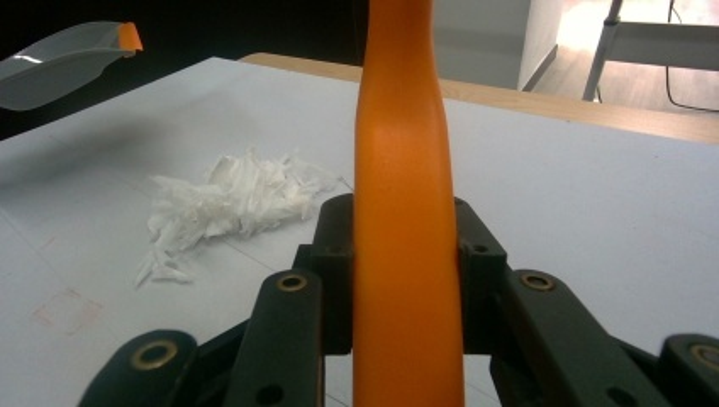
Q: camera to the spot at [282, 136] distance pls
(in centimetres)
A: 41.2
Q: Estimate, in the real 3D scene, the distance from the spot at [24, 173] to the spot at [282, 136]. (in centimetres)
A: 28.2
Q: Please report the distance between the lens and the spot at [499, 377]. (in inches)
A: 2.9
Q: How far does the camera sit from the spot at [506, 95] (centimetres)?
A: 47.5
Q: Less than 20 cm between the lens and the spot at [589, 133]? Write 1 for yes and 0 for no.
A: 0
